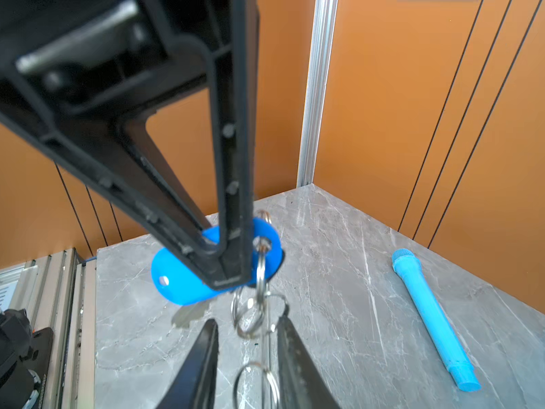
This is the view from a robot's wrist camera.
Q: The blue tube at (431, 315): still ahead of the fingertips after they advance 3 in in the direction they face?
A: Yes
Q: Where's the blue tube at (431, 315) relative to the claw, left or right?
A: Right
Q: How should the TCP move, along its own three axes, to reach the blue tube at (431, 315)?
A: 30.8 cm right / 24.7 cm down / 19.2 cm forward
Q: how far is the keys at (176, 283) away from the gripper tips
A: Roughly 3.5 cm
